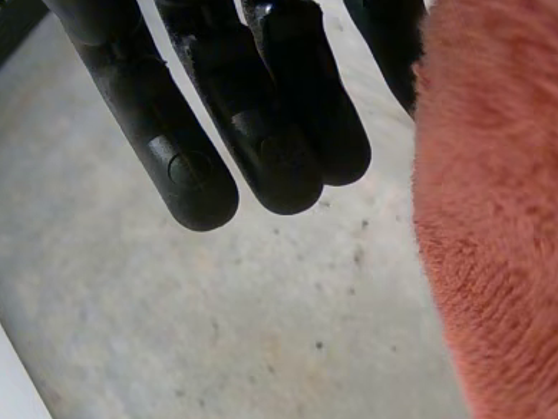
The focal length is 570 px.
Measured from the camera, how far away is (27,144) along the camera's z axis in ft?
3.604

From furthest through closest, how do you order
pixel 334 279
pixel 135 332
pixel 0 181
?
pixel 0 181
pixel 135 332
pixel 334 279

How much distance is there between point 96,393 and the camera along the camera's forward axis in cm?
74.1

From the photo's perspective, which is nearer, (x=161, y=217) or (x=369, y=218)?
(x=369, y=218)

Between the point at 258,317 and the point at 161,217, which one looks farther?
the point at 161,217

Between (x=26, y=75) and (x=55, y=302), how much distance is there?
0.574m

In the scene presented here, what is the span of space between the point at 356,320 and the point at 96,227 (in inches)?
18.58

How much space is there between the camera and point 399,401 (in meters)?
0.526

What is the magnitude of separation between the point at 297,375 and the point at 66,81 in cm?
79.2

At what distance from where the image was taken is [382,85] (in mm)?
714

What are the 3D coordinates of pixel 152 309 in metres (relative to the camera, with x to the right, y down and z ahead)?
(-0.161, 0.130, 0.753)

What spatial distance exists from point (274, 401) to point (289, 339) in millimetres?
67

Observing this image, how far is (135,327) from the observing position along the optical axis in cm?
75.4

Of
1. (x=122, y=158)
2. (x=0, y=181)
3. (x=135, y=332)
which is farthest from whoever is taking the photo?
(x=0, y=181)

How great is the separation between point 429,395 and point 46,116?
0.891 m

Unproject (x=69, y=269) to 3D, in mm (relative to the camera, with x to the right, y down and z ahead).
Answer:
(-307, 89, 878)

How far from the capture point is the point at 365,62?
0.744 m

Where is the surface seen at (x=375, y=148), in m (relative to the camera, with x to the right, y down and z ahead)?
(0.117, -0.074, 0.673)

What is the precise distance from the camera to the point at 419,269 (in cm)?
57.4

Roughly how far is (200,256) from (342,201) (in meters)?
0.207

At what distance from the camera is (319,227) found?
0.666 m

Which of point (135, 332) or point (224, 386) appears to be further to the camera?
point (135, 332)

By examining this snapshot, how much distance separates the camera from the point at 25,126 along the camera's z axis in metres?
1.131
